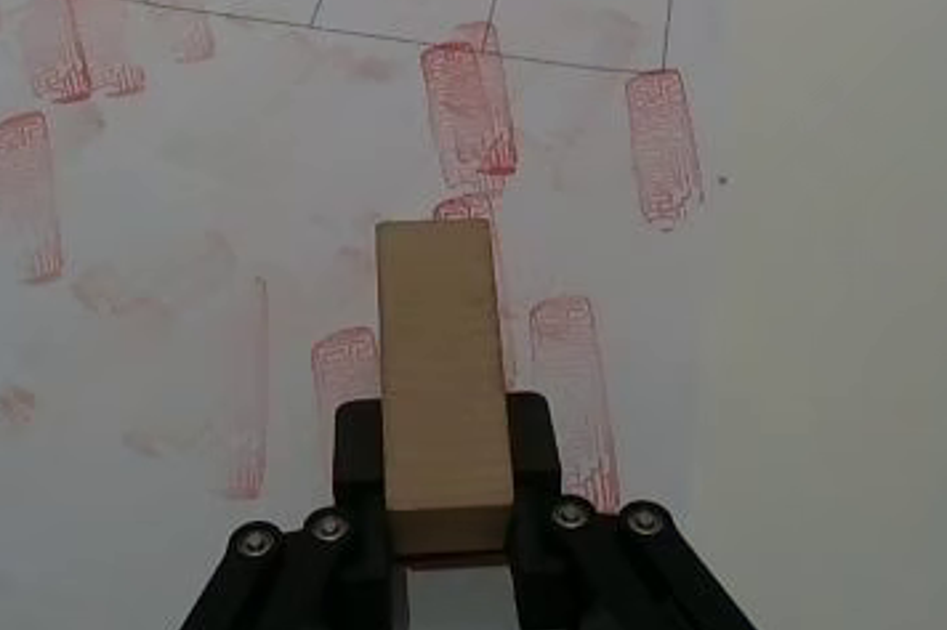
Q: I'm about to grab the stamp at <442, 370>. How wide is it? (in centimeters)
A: The stamp at <442, 370>: about 1.9 cm.
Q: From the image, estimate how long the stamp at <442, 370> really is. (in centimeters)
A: Probably 5.2 cm.
